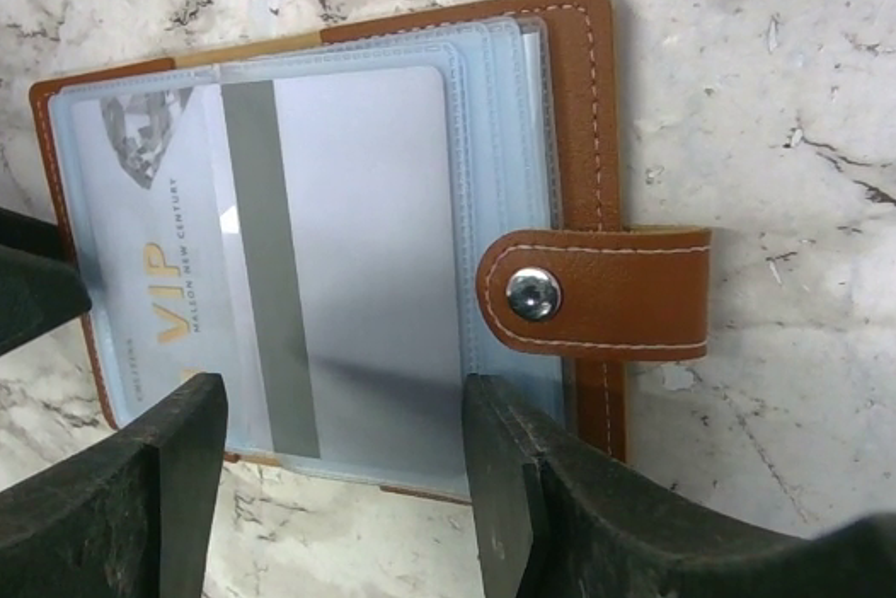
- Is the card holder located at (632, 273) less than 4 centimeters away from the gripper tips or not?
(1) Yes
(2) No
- 2
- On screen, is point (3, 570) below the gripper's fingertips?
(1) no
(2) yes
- 2
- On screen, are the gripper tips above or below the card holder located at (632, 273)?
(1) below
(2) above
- 1
